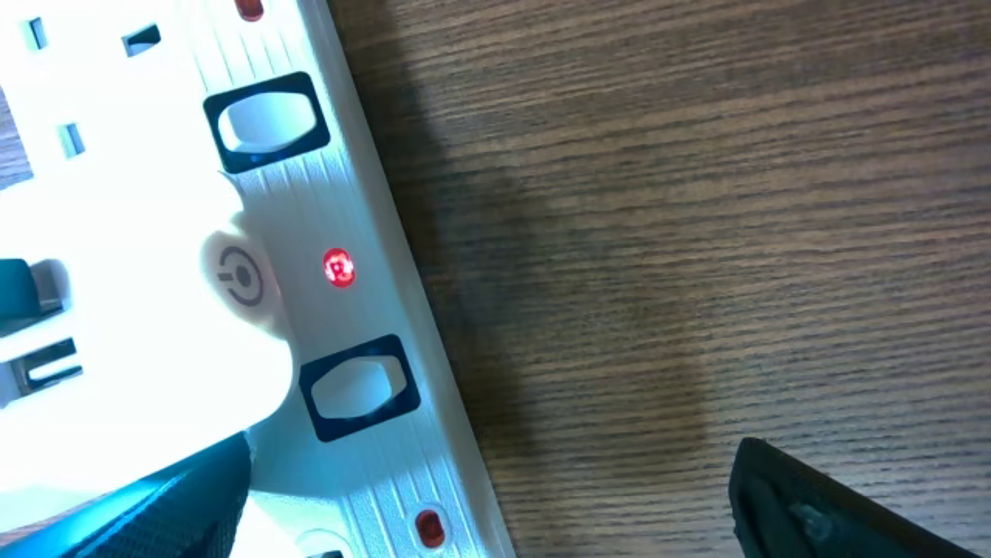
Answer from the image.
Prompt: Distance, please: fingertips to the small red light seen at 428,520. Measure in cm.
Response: About 1.8 cm straight-line.

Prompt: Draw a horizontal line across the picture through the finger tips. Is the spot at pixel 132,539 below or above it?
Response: The spot at pixel 132,539 appears below the finger tips in the picture.

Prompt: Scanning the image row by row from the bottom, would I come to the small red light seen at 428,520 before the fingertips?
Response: Yes.

